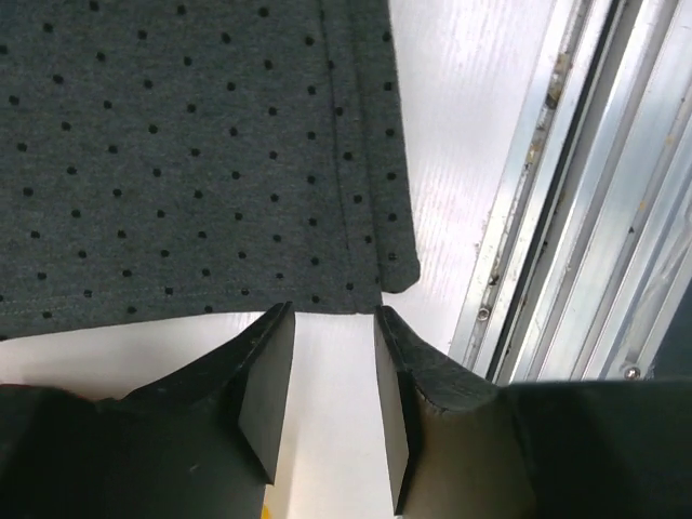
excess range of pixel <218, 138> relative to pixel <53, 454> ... 172 mm
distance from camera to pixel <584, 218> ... 240 mm
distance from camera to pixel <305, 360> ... 261 mm
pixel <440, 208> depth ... 235 mm
